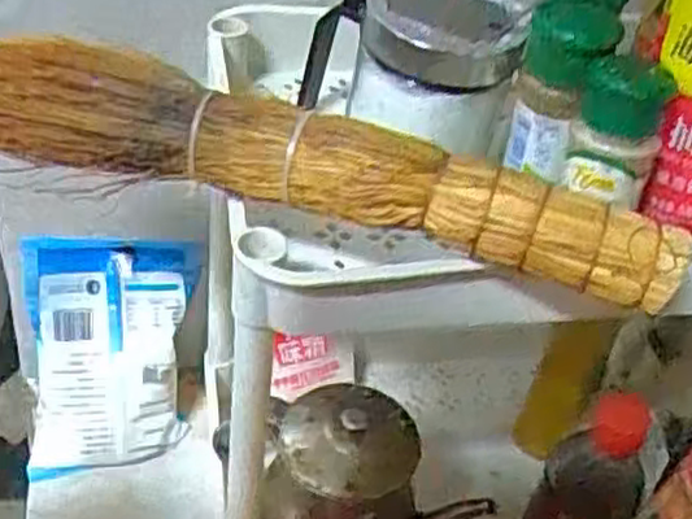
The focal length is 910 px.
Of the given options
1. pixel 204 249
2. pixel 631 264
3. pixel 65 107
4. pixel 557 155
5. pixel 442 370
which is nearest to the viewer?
pixel 631 264

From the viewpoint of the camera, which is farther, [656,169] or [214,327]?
[214,327]

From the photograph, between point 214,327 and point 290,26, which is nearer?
point 290,26

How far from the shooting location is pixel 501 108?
1.443ft

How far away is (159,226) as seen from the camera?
0.589 meters

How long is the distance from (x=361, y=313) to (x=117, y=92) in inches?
5.25

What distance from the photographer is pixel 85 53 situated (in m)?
0.373

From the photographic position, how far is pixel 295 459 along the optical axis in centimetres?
52.8

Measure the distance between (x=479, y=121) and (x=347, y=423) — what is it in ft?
0.642

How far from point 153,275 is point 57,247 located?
6.6cm

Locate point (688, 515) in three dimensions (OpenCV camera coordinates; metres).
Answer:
(0.152, 0.114, 0.410)

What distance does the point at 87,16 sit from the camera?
1.918 ft

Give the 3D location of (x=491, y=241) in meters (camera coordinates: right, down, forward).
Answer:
(0.055, -0.007, 0.350)

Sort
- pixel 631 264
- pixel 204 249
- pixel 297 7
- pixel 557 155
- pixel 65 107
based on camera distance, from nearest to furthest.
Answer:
pixel 631 264
pixel 65 107
pixel 557 155
pixel 297 7
pixel 204 249

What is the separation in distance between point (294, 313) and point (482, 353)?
0.378 meters

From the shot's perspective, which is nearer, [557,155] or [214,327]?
[557,155]

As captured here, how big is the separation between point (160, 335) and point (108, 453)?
0.292 ft

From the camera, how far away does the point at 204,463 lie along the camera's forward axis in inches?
25.25

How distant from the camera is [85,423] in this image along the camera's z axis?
61.7cm

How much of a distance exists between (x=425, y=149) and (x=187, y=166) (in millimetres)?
95

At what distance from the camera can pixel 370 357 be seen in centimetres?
71.8

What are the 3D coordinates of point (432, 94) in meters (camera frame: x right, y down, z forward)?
(0.040, -0.077, 0.426)

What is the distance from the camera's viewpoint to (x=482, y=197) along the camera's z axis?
13.65 inches
